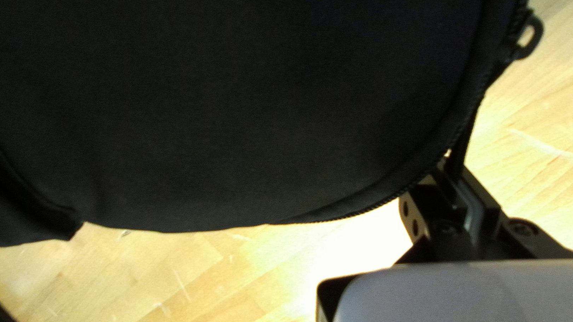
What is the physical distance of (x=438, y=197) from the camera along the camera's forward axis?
0.13 m

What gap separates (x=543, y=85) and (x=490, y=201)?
0.317 ft

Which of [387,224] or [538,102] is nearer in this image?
[538,102]

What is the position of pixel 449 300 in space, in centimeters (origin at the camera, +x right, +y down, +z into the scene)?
(3.1, 2.7, 7.2)

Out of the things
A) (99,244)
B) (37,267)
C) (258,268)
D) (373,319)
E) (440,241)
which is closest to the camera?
(373,319)

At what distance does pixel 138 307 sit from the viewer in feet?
1.13

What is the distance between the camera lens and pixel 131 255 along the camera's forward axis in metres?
0.32

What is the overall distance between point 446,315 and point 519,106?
0.513 feet

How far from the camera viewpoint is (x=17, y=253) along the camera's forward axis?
378 millimetres

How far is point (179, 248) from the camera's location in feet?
0.98

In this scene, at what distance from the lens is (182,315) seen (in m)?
0.33

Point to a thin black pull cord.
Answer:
[459, 155]

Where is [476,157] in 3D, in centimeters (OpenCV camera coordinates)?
(10.3, -0.2, 20.1)

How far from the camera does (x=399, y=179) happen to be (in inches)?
4.64

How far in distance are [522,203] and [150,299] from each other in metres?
0.30

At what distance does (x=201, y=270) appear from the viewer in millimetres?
300

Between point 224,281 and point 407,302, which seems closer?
point 407,302

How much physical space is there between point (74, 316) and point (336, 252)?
0.985 ft
